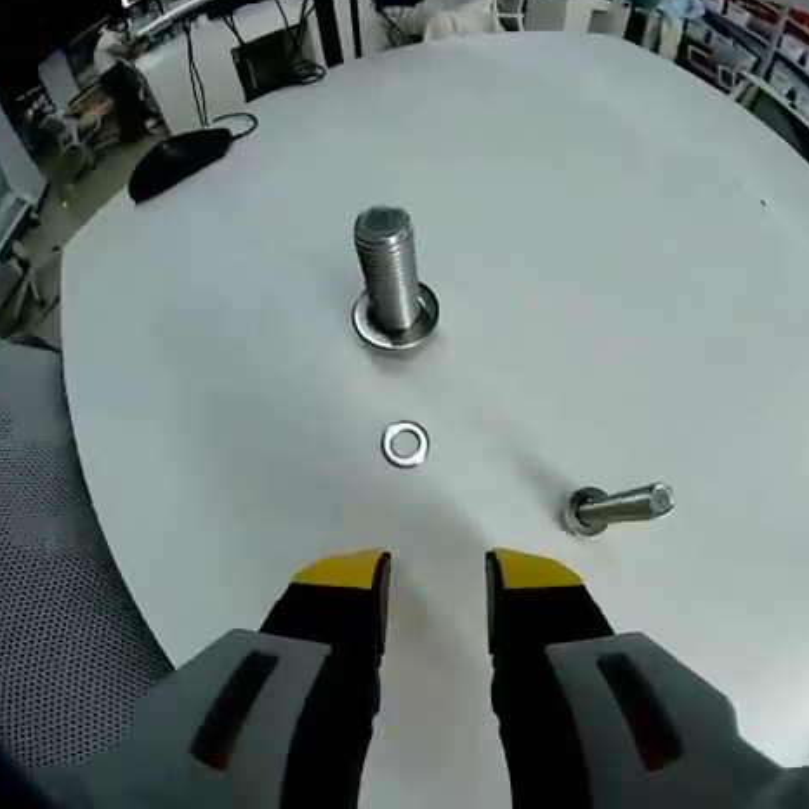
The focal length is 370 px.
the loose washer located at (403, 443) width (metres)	0.02
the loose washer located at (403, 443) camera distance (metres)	0.15
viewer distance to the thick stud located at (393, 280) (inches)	5
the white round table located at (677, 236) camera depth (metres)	0.19
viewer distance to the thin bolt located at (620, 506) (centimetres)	9
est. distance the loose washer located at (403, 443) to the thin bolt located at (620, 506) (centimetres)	9
